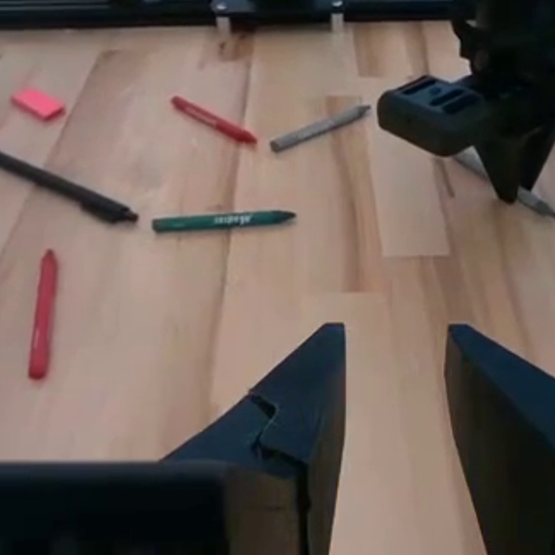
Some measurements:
(1) The grey crayon at pixel (x=350, y=115) — how much sideways and how much up or down to line up? Use meters.
Solution: Left: 0.012 metres and up: 0.002 metres.
(2) What is the lateral distance, with direction, from the gripper tips to the green pen at pixel (x=259, y=218)? Use meters.
Solution: Left: 0.068 metres.
(3) What's the horizontal offset of the red crayon at pixel (x=187, y=107) from the tool tip in this view? Use meters.
Solution: Left: 0.138 metres.
(4) How much farther forward along the approach axis is the grey crayon at pixel (x=350, y=115) than the fingertips? Use meters.
Solution: 0.342 metres.
(5) How far is the green pen at pixel (x=259, y=218) from where the picture was taken? Use meters.
Solution: 0.349 metres.
(6) If I want the jaws centered on the red crayon at pixel (x=187, y=107) vertically in the wrist view, how far up or down do I go? Use meters.
Solution: Up: 0.008 metres.
